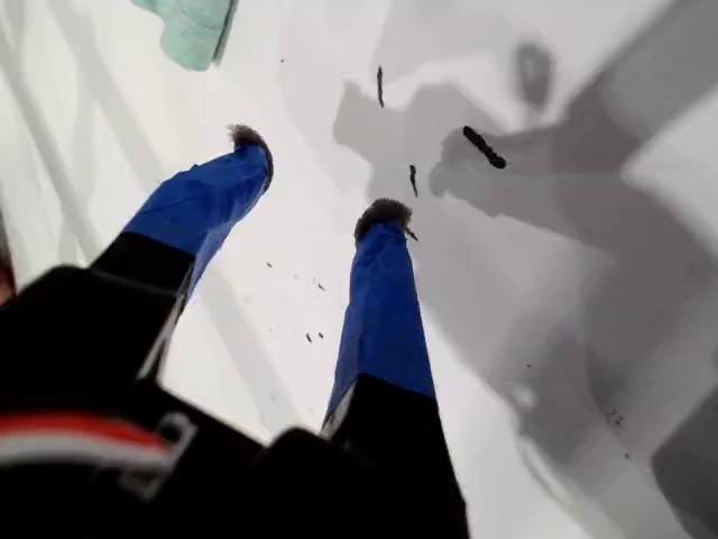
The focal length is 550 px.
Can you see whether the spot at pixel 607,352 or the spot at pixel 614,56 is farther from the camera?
The spot at pixel 607,352 is further.
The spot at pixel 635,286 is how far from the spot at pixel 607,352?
I get 1.8 centimetres.
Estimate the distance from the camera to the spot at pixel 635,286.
12.0 centimetres.
